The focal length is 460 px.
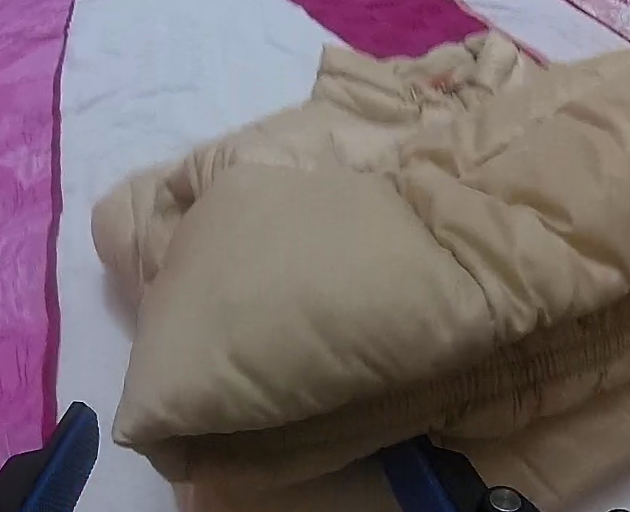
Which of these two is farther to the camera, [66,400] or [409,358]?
[66,400]

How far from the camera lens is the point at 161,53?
0.420 metres

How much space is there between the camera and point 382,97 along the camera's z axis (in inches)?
11.28

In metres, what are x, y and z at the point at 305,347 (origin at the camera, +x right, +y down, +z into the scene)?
(-0.002, 0.017, 0.085)

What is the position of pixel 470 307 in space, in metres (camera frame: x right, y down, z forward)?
(0.032, 0.010, 0.088)

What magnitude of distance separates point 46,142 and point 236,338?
0.348 meters

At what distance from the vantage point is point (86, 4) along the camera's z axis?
0.631 meters

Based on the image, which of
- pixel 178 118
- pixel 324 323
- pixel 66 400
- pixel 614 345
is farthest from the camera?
pixel 178 118

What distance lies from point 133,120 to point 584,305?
1.133 feet

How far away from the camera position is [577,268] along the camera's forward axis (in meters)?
0.093

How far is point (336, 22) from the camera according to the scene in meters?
0.442

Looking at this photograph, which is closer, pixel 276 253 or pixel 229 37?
pixel 276 253

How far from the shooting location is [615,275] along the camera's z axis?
0.311 feet

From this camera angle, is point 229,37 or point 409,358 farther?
point 229,37

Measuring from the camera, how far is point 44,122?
358 mm

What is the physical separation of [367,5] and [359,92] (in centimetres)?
25.9

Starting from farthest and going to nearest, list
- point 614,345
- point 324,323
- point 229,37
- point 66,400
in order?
point 229,37
point 66,400
point 614,345
point 324,323

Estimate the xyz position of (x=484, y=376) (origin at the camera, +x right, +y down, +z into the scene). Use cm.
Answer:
(4.2, 2.8, 10.3)

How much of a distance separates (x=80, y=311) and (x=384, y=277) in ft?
0.615

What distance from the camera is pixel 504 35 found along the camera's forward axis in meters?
0.417

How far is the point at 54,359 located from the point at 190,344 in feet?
0.497

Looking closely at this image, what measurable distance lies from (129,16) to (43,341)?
0.508 metres

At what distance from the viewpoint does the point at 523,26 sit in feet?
1.423
